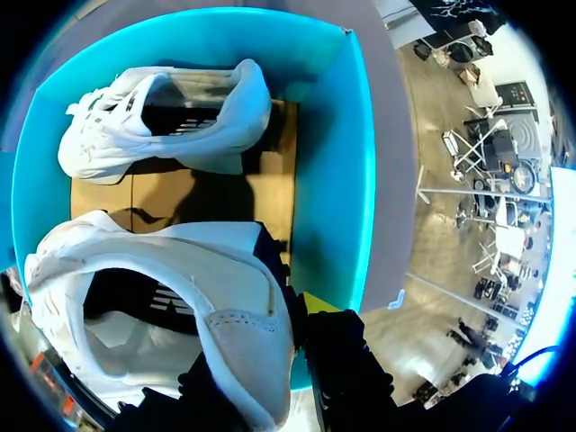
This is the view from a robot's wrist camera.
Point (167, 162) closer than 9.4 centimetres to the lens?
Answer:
nope
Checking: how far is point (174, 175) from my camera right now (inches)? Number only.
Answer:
7.6
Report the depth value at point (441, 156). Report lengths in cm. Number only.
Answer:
135.7
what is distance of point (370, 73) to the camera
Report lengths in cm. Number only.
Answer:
24.6
